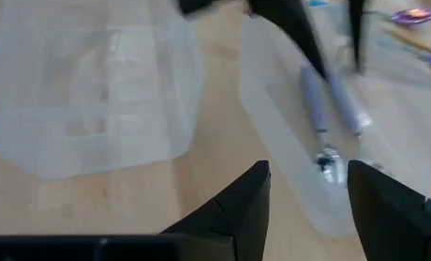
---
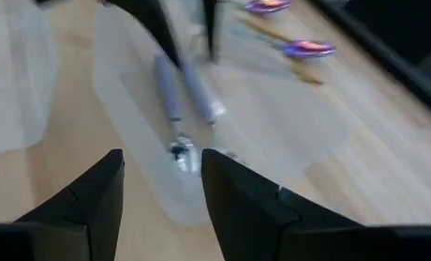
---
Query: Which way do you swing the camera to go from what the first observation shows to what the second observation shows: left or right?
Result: Right.
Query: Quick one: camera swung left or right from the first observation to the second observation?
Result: Right.
